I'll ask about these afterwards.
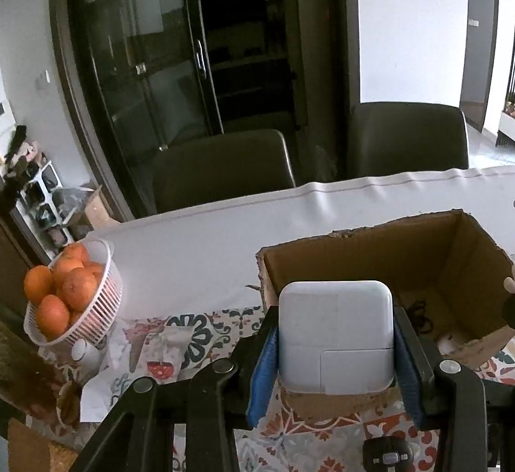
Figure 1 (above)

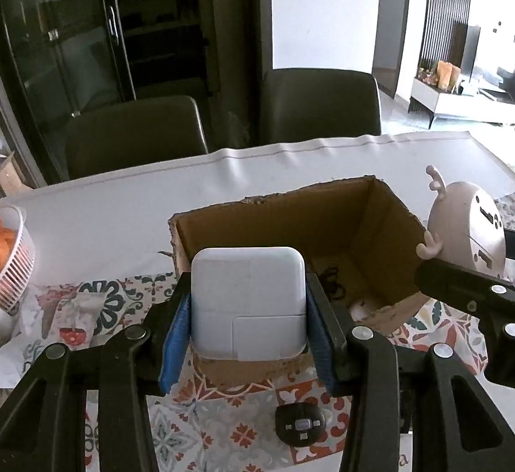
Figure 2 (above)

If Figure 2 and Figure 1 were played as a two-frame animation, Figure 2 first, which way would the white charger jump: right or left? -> right
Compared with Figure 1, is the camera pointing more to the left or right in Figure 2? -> right
